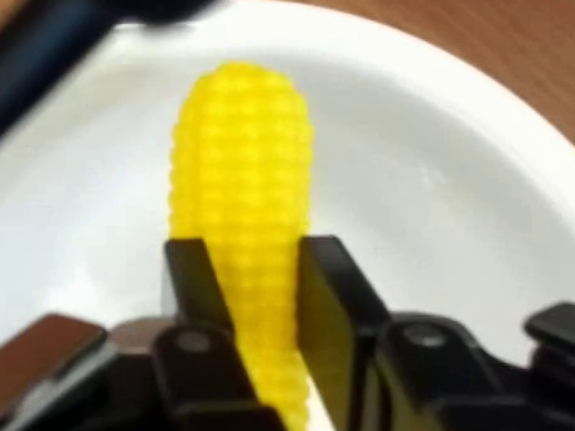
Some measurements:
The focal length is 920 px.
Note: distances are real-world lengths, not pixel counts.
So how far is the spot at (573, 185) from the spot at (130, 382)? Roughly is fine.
roughly 17 cm
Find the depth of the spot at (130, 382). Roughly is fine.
roughly 12 cm
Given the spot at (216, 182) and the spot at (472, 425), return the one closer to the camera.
the spot at (472, 425)
